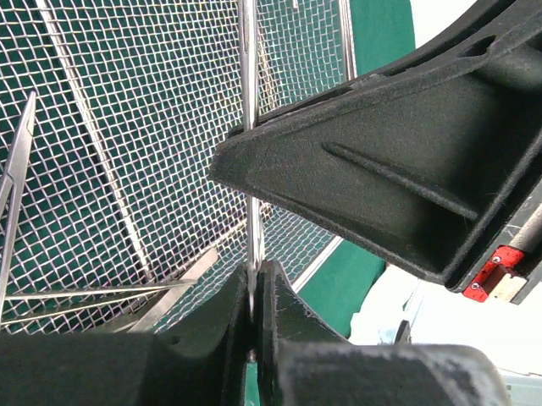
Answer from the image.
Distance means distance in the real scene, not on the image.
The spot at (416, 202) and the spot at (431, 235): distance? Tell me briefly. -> About 1.1 cm apart.
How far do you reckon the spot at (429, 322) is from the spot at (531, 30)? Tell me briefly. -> It's about 86.1 cm.
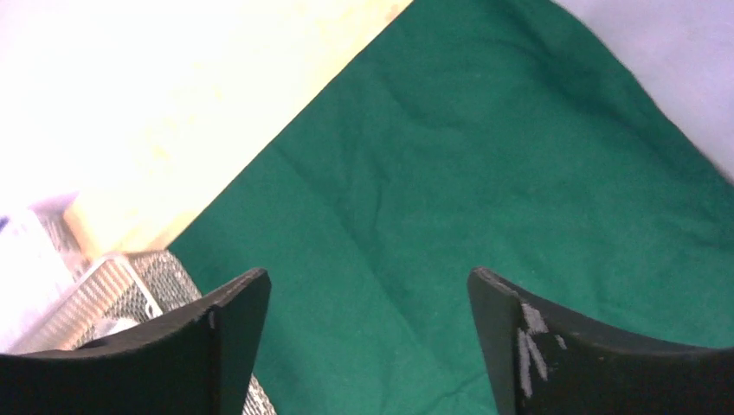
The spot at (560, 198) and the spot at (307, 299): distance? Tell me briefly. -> About 24.9 cm apart.
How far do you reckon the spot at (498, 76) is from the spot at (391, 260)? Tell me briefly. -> It's about 18.8 cm.
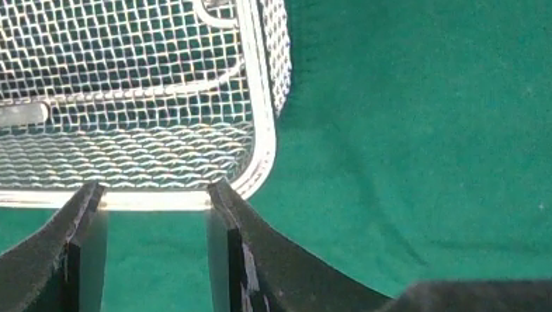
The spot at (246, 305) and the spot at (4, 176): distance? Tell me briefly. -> About 18.7 cm apart.
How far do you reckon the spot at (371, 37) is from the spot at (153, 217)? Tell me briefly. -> It's about 13.0 cm.
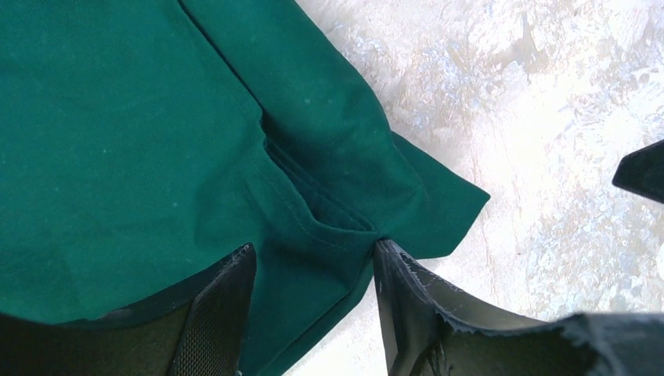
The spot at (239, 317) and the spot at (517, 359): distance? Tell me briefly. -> About 9.6 cm apart.
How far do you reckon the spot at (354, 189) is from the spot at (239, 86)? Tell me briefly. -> It's about 7.5 cm.
